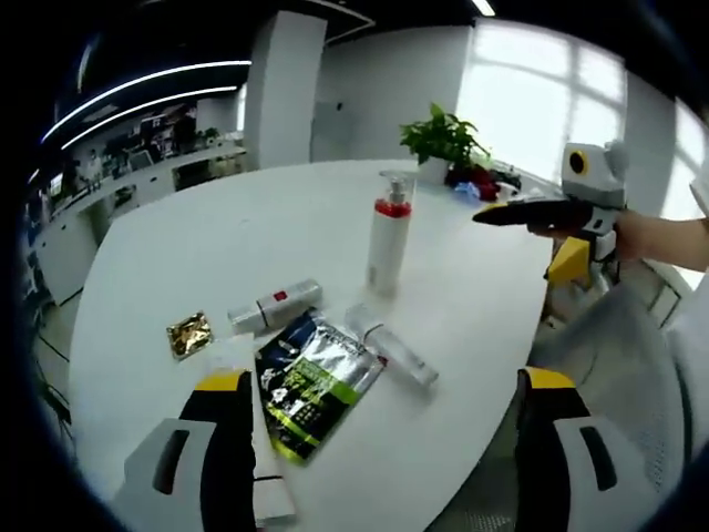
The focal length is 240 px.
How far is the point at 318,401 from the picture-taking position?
0.19 metres

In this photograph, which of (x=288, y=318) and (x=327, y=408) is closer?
(x=327, y=408)

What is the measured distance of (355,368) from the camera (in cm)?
22.8

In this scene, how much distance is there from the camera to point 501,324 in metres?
0.31

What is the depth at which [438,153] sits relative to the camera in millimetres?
855

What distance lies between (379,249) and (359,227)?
0.23 m

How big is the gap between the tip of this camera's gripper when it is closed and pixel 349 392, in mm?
105

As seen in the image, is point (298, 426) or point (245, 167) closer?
point (298, 426)

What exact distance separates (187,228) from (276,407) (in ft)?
1.66

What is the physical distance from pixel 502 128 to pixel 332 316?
7.562 feet

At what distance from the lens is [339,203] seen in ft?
2.06

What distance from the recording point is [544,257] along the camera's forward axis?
0.54 metres

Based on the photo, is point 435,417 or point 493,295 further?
point 493,295

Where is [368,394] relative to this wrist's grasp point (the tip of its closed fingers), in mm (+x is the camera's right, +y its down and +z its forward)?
(-6, 67, 85)

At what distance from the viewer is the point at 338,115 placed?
8.657ft

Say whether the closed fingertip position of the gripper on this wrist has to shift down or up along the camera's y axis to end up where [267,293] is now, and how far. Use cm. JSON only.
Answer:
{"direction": "up", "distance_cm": 2.3}

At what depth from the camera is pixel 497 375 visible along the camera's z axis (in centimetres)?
23.7

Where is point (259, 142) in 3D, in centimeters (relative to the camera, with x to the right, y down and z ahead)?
(-128.8, -144.3, 205.6)

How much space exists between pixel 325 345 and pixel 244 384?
0.537 feet

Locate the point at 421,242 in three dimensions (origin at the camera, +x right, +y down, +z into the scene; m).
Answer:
(0.095, -0.067, 0.490)

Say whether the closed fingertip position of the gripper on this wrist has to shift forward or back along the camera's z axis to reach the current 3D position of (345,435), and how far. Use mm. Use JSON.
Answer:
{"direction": "forward", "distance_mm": 47}

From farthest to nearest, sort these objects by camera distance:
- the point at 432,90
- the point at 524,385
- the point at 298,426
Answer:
the point at 432,90 → the point at 298,426 → the point at 524,385

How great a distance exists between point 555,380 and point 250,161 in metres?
3.04

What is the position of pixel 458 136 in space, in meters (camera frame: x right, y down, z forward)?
(0.355, -0.597, 0.857)

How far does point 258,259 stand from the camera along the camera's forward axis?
36.6cm

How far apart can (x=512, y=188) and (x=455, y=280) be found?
947 mm

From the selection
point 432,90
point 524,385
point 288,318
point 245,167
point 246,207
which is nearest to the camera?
point 524,385
